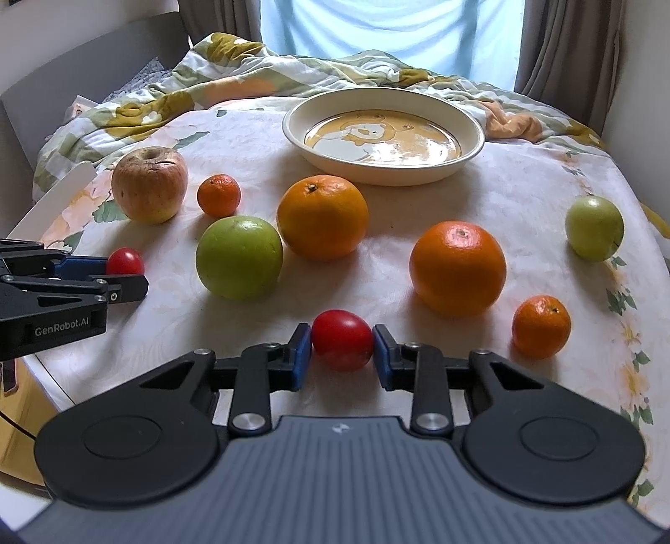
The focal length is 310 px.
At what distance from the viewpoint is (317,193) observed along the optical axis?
180 mm

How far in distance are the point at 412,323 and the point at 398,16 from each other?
1519mm

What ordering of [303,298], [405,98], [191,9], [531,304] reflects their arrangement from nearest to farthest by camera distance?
1. [531,304]
2. [303,298]
3. [405,98]
4. [191,9]

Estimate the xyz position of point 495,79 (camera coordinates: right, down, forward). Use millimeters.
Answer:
(758, -857, 1189)

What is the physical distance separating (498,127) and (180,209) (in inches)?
31.15

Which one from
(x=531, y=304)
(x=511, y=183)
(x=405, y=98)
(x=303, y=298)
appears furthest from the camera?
(x=405, y=98)

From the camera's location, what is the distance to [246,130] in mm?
347

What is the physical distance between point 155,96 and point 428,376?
3.953 ft

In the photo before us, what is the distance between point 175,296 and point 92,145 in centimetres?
90.1

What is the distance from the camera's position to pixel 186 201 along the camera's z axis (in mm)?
257

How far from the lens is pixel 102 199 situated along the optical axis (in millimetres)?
274

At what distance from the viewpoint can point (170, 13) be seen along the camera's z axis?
3.515 ft

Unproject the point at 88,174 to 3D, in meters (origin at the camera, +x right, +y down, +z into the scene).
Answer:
(-0.305, -0.101, 0.280)

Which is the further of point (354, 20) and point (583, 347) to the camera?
point (354, 20)

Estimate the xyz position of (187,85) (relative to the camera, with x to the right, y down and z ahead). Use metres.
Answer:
(-0.556, -0.633, 0.924)

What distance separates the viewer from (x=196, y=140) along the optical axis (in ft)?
1.12

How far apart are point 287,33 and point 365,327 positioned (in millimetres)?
1723

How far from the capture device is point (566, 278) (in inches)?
7.34

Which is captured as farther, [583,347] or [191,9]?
[191,9]

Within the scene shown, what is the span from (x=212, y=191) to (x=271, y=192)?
5.4 cm

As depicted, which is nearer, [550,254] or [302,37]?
[550,254]

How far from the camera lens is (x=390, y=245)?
212mm

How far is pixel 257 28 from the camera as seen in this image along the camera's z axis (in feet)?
3.97
